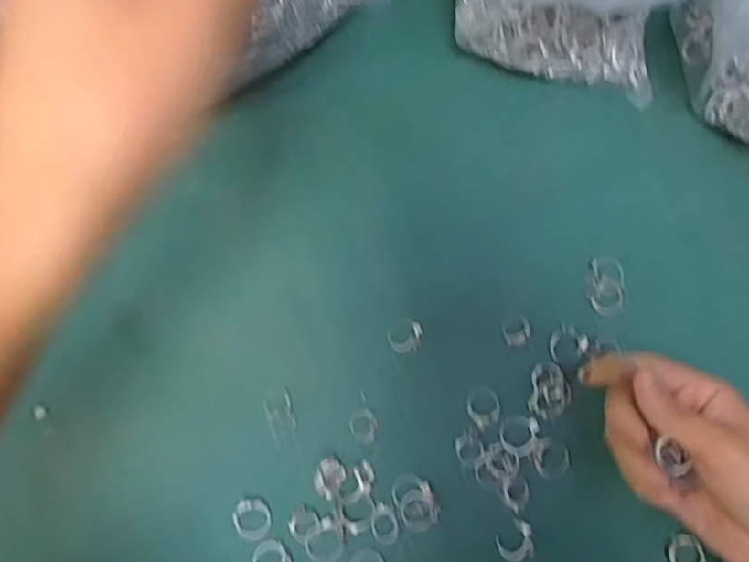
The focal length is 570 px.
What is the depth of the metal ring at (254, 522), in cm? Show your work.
Edges: (252, 497), (252, 542)
Actual size ≈ 2.8 cm
Size in pixels = 542 - 497 = 45 px
Depth = focal length × actual size / size in pixels = 570 × 2.8 / 45 = 35.5 cm
